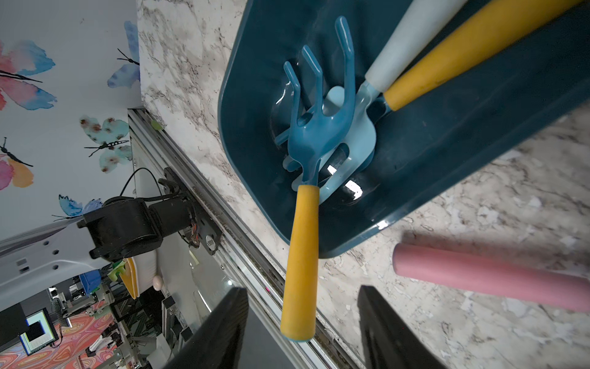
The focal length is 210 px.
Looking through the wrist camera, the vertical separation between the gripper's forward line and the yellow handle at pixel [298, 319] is 43 mm down.
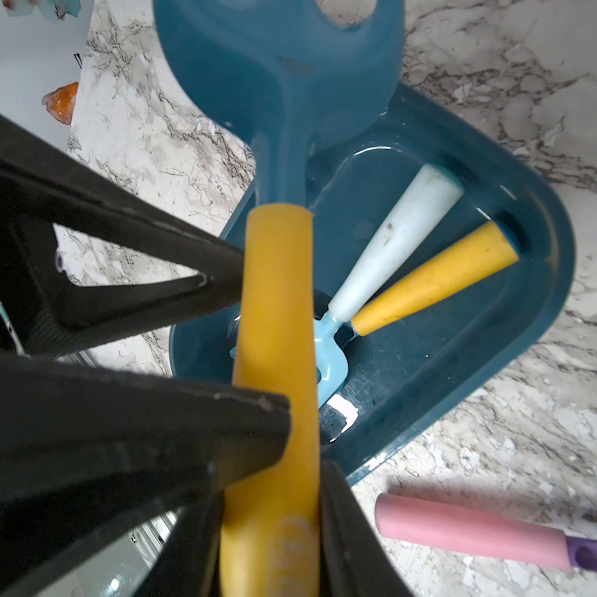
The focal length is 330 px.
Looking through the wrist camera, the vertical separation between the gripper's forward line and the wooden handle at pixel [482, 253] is 26 mm up.
